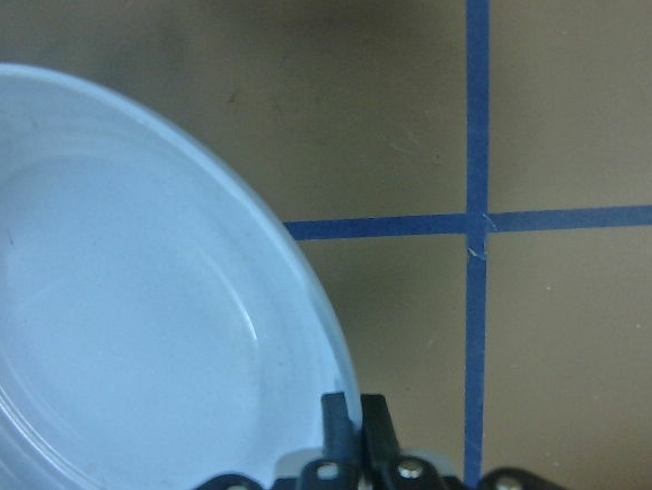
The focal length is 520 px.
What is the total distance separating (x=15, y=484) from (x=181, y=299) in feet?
0.338

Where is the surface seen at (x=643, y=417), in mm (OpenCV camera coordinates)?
(169, 91, 282)

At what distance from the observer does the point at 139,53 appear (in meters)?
0.244

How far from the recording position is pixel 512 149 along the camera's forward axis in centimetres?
24.5

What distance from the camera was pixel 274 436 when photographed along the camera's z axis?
0.202 meters

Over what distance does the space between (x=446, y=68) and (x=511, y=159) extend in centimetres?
5.2

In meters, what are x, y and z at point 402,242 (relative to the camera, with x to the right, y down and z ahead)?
(0.038, -0.001, 0.262)

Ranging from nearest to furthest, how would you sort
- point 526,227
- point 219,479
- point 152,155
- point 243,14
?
point 219,479, point 152,155, point 243,14, point 526,227

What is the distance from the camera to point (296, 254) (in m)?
0.201

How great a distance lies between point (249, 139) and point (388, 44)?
0.078m

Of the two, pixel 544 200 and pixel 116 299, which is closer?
pixel 116 299

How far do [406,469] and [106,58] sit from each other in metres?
0.225

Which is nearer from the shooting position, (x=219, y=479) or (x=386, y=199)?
(x=219, y=479)

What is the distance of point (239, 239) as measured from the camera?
0.192 meters

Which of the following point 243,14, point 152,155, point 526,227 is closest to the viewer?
point 152,155

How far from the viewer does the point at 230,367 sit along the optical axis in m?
0.199

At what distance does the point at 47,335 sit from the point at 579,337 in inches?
9.81

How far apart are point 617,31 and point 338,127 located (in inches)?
4.99

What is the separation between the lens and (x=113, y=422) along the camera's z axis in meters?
0.213

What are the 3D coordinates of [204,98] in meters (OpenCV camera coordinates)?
(-0.058, -0.070, 0.248)

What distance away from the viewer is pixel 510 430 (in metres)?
0.290

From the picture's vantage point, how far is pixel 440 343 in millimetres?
277

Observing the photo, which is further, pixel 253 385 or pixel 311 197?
pixel 311 197
